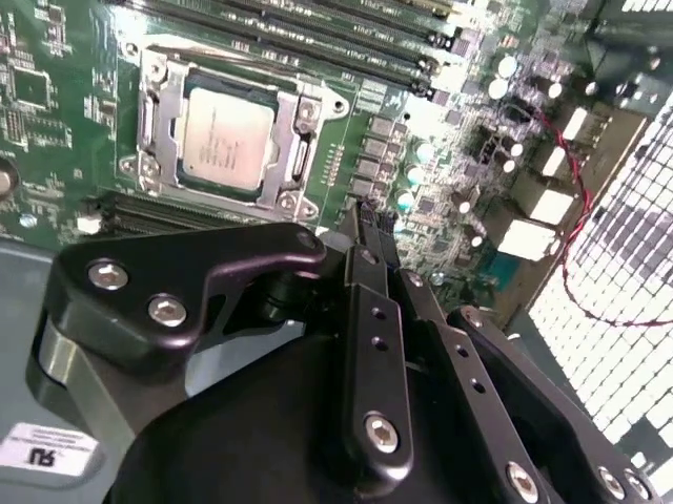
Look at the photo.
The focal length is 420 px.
Question: Checking: how far is the cpu at pixel (x=223, y=138) from the point at (x=164, y=276) (metres)?
Answer: 0.13m

Question: Depth estimate for the point at (x=450, y=40), please. I need it in metres.
Answer: 0.17m

Question: How far is the cpu at pixel (x=223, y=138) from me, looking through this camera (metres)?
Answer: 0.19m

Question: Check whether the distance from the camera to the point at (x=143, y=104) is below 0.4m.
Answer: yes

